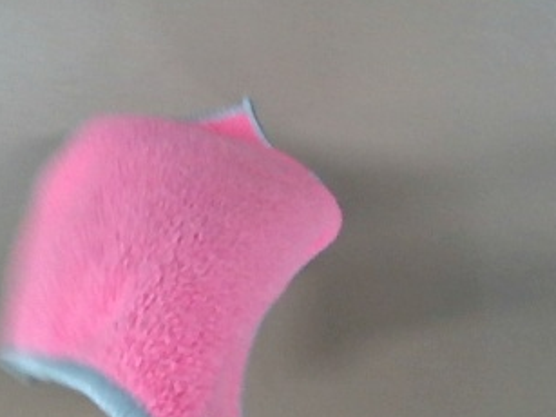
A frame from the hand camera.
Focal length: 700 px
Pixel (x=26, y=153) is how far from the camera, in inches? Roughly 16.3 inches.
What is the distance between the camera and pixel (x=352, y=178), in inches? About 17.1 inches from the camera.
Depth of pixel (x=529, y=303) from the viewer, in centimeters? That's 45.7 centimeters.
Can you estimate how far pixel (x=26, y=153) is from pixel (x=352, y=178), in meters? 0.199 meters or so.
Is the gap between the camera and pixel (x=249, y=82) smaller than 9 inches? No
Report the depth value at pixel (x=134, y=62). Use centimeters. Pixel (x=134, y=62) sits about 41.2 centimeters away.
